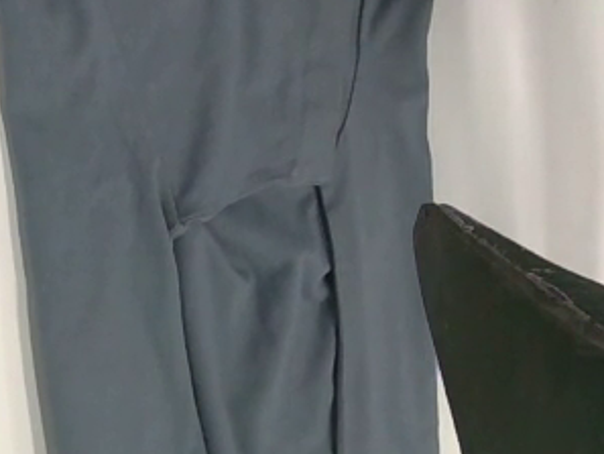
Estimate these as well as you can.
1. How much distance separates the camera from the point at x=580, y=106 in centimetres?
60.8
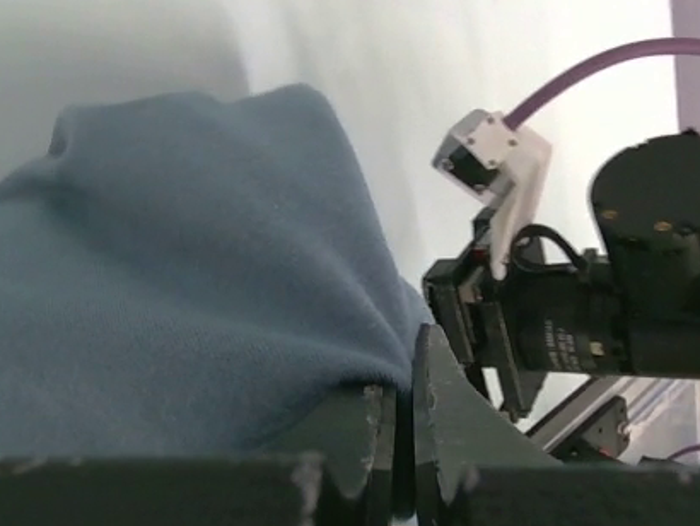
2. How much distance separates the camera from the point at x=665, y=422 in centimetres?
76.6
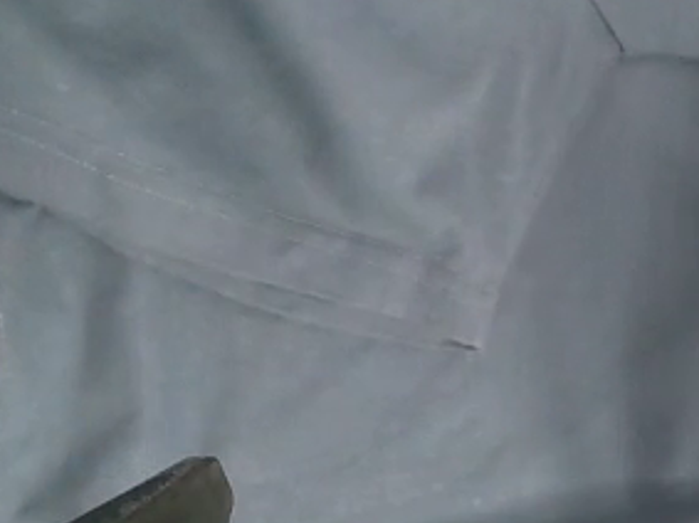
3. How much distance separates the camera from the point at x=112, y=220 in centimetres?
25.6
